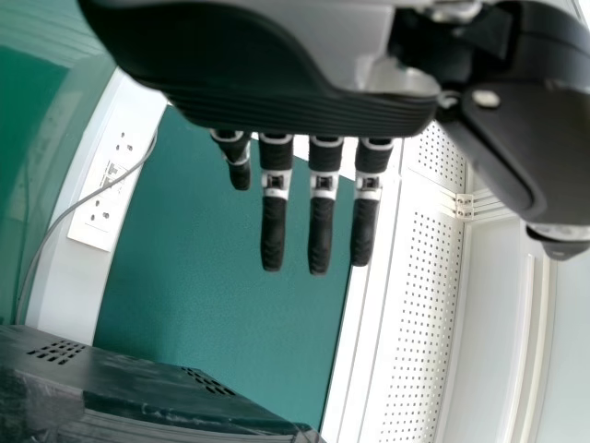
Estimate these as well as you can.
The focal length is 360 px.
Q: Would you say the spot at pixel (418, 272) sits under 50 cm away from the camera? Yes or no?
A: no
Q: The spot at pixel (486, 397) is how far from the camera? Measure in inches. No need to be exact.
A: The camera is 28 in from the spot at pixel (486, 397).
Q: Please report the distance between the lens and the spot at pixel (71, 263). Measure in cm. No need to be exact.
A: I'd estimate 46 cm.
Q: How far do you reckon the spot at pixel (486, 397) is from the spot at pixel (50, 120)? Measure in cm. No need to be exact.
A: It comes to 101 cm.
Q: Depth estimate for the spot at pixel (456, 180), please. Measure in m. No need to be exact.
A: 0.96 m, roughly.
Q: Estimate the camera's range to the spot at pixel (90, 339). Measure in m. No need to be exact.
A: I'd estimate 0.47 m.
